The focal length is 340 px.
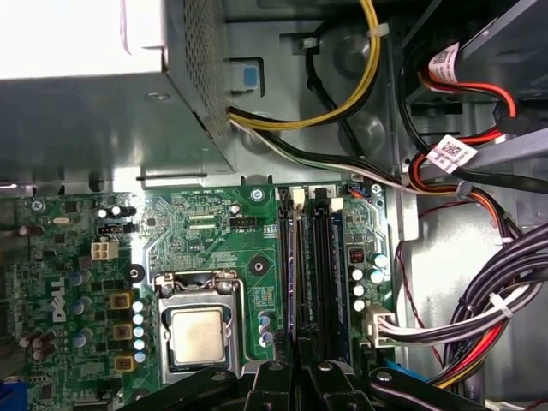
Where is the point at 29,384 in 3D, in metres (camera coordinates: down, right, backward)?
(0.104, -0.146, -0.201)

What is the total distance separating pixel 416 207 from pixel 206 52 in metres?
0.159

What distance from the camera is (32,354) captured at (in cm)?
20.1

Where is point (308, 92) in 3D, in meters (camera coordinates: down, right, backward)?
(-0.077, 0.023, -0.221)

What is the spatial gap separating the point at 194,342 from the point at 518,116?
196 millimetres

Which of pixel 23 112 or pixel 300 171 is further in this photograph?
pixel 300 171

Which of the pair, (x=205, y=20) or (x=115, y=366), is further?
(x=115, y=366)

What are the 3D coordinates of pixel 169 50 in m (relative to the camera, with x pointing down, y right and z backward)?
(-0.032, -0.021, -0.068)

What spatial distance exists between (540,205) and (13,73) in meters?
0.208

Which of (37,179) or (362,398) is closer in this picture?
(362,398)

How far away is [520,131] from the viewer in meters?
0.133

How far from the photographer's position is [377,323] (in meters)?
0.184

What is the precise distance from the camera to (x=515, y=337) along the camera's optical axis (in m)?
0.227

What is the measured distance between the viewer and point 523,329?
0.227 m

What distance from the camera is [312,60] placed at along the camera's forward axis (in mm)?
221

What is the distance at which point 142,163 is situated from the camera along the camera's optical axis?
16.6 cm

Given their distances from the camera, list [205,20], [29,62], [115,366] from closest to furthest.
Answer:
[29,62] → [205,20] → [115,366]

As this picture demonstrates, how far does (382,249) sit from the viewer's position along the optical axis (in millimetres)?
207

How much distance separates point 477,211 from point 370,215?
0.079 m

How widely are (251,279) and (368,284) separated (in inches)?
2.76

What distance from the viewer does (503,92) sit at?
13.6 centimetres

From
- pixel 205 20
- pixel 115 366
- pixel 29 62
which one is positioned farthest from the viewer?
pixel 115 366

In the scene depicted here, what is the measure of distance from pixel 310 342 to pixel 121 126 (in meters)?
0.101
